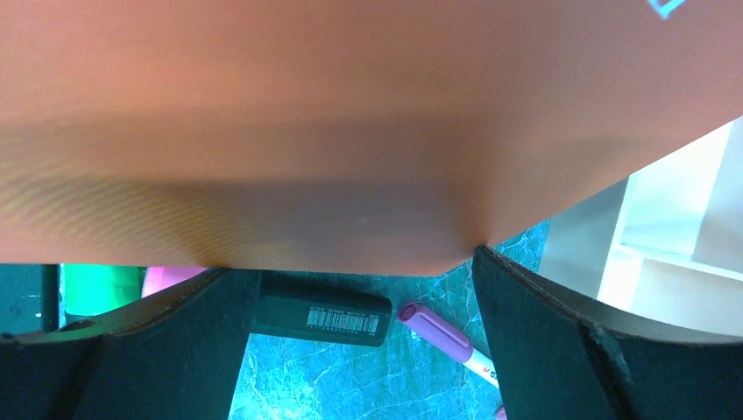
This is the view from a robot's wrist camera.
Input: Distance from the end of the fingers to the purple marker @ [416, 315], please. Answer in centimeters. Answer in a sentence.
Output: It's 5.0 centimeters.
